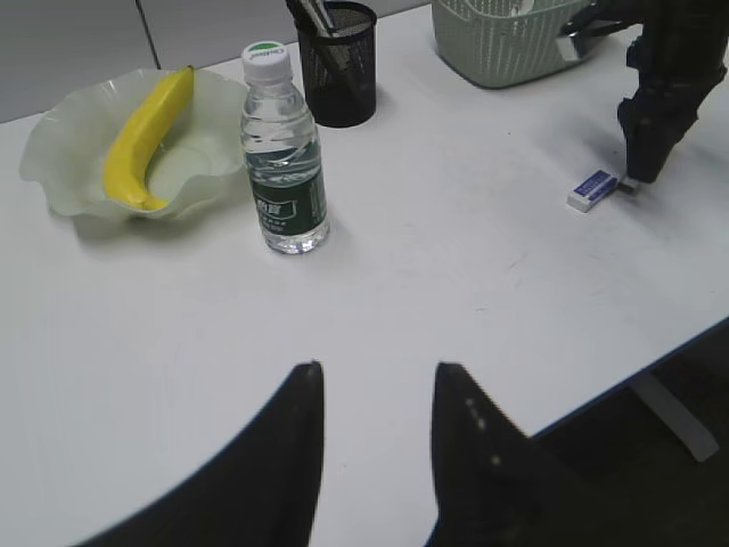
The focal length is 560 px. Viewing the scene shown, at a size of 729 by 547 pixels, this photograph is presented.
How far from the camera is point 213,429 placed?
14.87 inches

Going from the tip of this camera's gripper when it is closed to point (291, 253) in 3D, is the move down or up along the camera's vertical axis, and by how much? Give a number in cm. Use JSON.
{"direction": "up", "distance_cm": 3.5}

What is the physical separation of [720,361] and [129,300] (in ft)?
4.122

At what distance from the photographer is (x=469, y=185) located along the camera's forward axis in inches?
21.06

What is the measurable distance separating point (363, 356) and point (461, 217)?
0.169 metres

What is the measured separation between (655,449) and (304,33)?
103.3 centimetres

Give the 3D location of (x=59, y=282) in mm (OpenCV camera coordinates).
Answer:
(-252, 24, 468)

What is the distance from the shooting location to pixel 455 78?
663mm

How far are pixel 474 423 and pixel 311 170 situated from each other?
351 mm

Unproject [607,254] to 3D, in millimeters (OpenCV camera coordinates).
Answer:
(203, 2, 472)

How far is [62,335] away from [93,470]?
0.389ft

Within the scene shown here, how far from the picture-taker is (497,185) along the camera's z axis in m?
0.534

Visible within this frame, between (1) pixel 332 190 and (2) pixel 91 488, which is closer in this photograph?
(2) pixel 91 488

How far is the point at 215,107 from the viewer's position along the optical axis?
1.916ft

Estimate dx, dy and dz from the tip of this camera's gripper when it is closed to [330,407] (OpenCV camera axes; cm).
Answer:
(-2.6, 7.1, 26.6)

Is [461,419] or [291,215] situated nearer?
[461,419]

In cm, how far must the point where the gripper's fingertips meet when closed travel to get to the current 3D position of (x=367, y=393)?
27.9

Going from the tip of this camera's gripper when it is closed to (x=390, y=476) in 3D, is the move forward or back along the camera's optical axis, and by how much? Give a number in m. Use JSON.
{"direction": "forward", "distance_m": 0.234}

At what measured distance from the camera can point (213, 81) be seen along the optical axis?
581 millimetres

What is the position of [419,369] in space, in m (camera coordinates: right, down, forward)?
(0.040, 0.084, 0.404)

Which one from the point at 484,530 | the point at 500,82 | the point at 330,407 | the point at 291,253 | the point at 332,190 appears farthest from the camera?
the point at 500,82

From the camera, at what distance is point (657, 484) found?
41.78 inches

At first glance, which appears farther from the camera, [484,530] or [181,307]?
[181,307]

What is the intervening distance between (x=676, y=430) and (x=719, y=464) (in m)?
0.094

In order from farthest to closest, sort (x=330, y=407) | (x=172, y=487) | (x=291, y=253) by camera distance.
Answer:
(x=291, y=253), (x=330, y=407), (x=172, y=487)

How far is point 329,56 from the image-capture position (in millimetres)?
545

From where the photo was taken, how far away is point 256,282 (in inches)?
18.21
